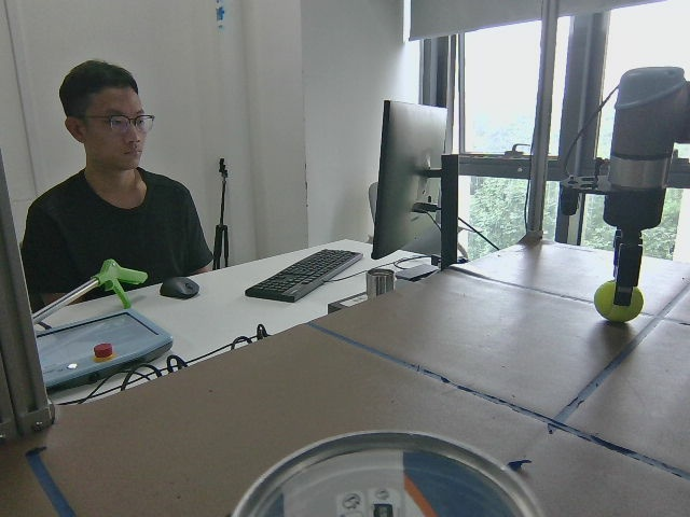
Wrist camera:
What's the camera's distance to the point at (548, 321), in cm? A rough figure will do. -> ~79 centimetres.
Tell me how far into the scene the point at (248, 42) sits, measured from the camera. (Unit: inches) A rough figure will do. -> ~93 inches.
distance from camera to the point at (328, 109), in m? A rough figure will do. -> ~2.38 metres.
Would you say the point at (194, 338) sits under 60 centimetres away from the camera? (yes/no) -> No.
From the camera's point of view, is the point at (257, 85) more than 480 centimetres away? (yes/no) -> No.
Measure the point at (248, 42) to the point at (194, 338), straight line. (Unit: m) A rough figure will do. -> ~1.83 metres.
